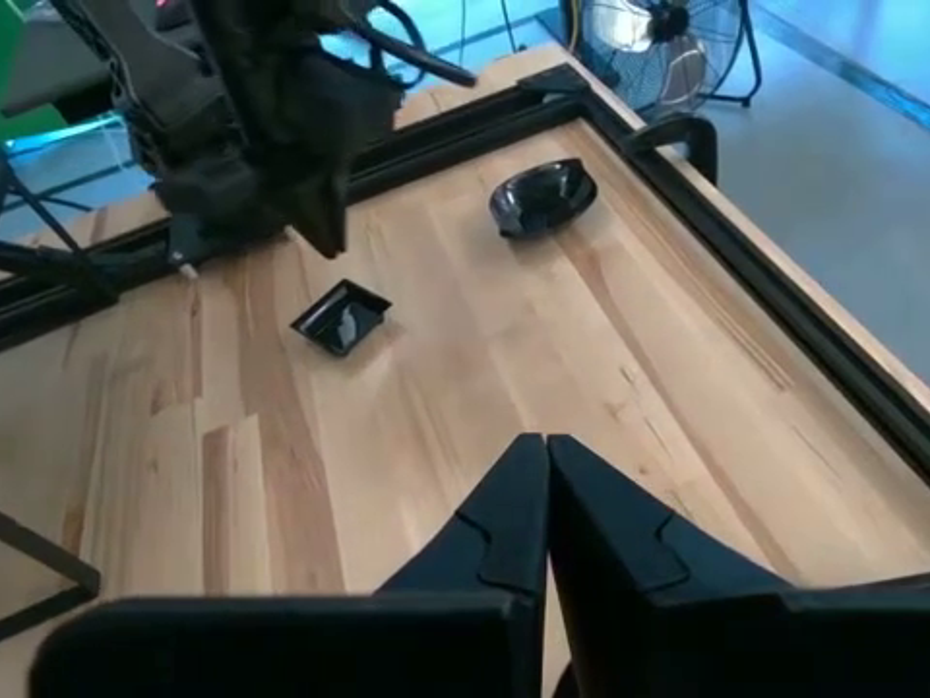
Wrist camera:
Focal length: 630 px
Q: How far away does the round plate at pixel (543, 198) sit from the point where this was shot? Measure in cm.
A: 52.5 centimetres
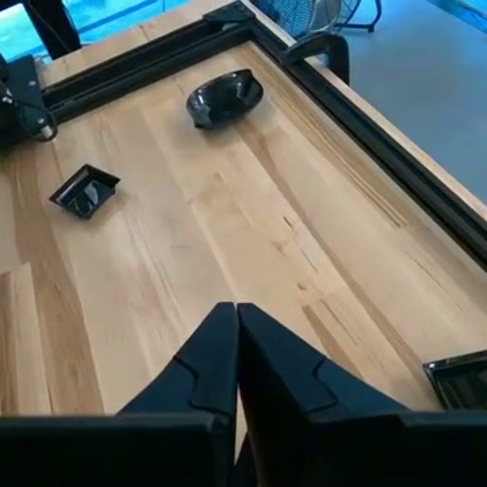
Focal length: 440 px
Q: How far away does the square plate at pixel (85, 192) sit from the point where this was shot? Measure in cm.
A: 49.6 centimetres
